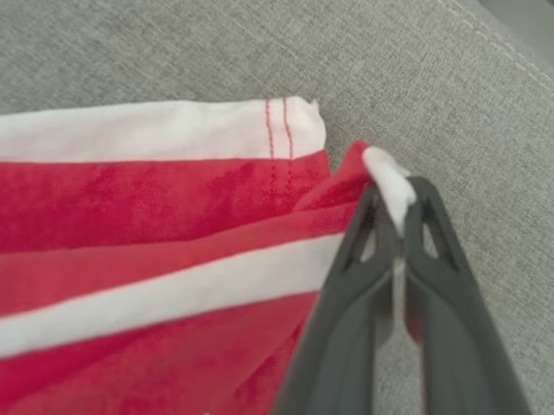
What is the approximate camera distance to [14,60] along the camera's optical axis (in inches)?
6.15

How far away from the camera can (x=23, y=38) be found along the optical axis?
0.156 meters

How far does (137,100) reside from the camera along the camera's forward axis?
15.6cm

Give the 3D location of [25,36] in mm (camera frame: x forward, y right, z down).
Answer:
(156, -71, -49)

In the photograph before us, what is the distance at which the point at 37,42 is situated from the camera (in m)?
0.156

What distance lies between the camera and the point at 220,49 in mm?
156

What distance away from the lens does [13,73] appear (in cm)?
15.6

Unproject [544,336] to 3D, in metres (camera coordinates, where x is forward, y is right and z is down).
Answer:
(0.158, 0.086, 0.043)

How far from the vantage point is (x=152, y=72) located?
0.515ft

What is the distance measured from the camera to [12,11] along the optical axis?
156mm

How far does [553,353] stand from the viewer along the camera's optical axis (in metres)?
0.159
